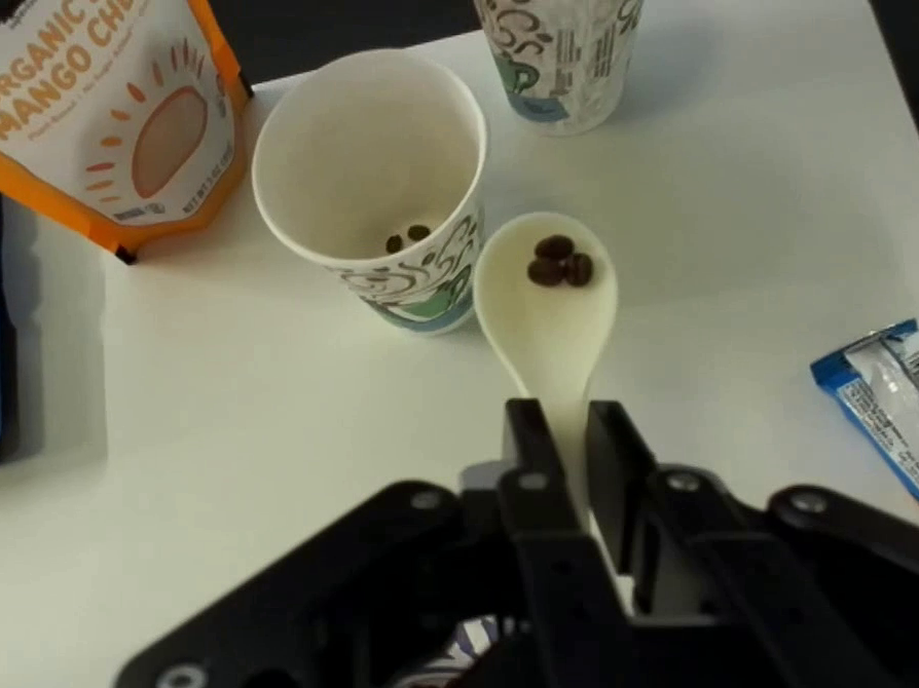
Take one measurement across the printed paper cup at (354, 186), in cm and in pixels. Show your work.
Actual span ≈ 8.5 cm
Opposite edges: (252, 179), (481, 196)
Apparent span = sqrt((481 - 252)^2 + (196 - 179)^2) = 230 px
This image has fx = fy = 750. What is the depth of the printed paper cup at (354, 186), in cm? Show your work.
Distance from the camera = focal length * actual span / apparent span = 750 * 8.5 / 230 = 27.7 cm
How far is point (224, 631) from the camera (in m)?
0.091
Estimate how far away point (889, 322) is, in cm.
32.4
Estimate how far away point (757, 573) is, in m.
0.096
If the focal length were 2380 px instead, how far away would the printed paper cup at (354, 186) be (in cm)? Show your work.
Distance from the camera = focal length * actual span / apparent span = 2380 * 8.5 / 230 = 88.0 cm
